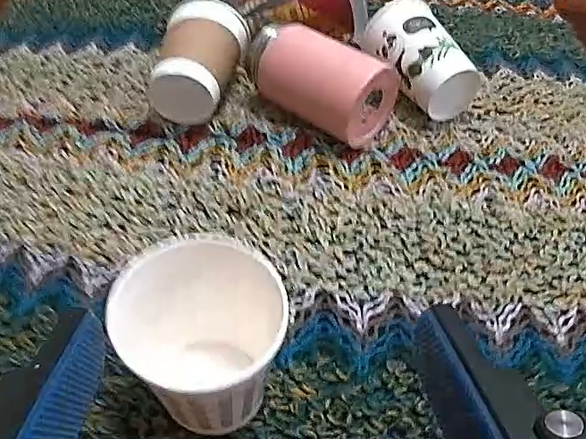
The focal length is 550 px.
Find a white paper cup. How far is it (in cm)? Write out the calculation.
Location: (404, 33)
Opposite edges: (379, 10), (469, 104)
Span in the image = sqrt((469 - 379)^2 + (104 - 10)^2) = 130 px
Physical span ≈ 10.3 cm
Distance = focal length * physical span / span in the image = 550 * 10.3 / 130 = 43.6 cm
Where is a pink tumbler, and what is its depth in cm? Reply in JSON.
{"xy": [324, 82], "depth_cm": 37.7}
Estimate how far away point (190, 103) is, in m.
0.40
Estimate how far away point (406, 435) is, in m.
0.25
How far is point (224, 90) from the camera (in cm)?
41.8
